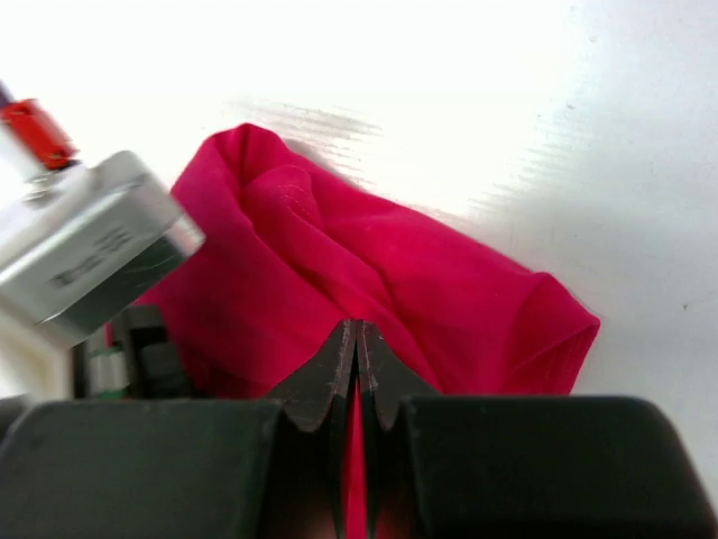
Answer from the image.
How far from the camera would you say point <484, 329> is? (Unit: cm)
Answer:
The range from the camera to point <484, 329> is 18.3cm.
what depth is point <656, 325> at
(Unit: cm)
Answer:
From where the picture was taken, point <656, 325> is about 17.8cm away.
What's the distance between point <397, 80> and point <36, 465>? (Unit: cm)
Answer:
The distance of point <397, 80> from point <36, 465> is about 19.5cm.
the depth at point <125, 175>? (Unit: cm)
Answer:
From the viewpoint of this photo, point <125, 175> is 10.1cm away.
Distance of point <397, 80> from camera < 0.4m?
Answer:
Yes.
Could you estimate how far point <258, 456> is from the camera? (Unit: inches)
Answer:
The camera is separated from point <258, 456> by 1.2in.
